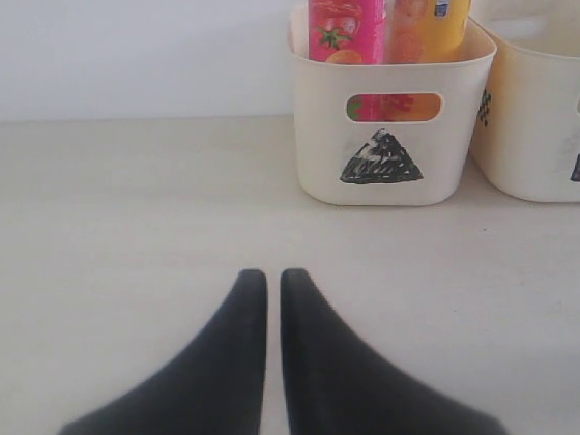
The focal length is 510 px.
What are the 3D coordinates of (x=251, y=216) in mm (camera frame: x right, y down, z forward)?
(-37, -1, 483)

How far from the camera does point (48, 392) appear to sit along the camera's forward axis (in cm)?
32.3

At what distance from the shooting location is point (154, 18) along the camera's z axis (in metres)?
0.609

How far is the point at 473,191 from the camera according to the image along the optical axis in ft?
1.699

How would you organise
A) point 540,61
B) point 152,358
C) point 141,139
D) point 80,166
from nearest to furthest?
point 152,358, point 540,61, point 80,166, point 141,139

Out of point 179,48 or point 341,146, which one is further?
point 179,48

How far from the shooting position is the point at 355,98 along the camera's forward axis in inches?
17.52

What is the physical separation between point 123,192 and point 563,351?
40.9cm

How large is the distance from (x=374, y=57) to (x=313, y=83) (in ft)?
0.204

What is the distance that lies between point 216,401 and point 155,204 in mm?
459

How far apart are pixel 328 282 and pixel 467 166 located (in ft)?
0.817

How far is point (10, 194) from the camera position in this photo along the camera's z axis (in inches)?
20.64

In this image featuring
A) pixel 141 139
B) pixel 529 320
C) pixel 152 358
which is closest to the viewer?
pixel 152 358

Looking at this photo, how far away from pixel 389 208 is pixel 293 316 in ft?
1.343

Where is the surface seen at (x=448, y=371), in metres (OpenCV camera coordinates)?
(0.100, 0.097, 0.335)

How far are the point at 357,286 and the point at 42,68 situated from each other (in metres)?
0.506

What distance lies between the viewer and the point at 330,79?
0.408 m

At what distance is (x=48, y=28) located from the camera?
2.013ft

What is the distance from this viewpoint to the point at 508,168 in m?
0.493

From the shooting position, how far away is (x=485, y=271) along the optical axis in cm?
41.5

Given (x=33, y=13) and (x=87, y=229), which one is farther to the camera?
(x=33, y=13)

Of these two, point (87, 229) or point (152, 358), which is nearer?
point (152, 358)

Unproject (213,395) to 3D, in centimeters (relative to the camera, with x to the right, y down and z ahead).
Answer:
(-1.0, 2.2, 6.6)
